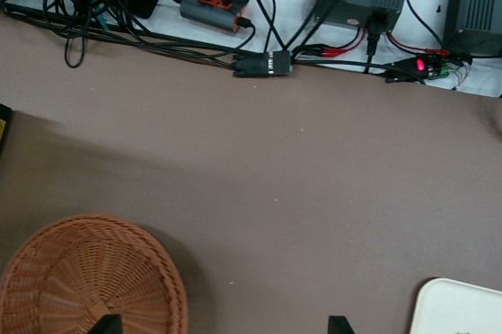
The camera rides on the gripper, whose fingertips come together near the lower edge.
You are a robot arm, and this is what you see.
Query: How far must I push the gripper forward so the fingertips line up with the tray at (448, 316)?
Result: approximately 0.296 m
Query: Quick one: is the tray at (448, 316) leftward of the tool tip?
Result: no
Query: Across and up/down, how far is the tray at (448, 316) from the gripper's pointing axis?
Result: right 0.285 m and down 0.148 m
